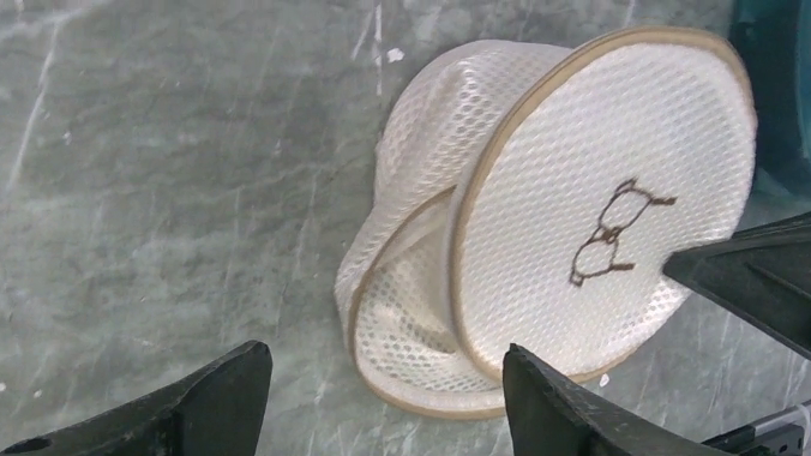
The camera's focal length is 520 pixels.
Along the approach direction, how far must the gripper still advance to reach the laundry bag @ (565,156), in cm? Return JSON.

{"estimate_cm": 8.4}

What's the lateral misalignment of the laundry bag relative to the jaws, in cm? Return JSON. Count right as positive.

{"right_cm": 6.6}

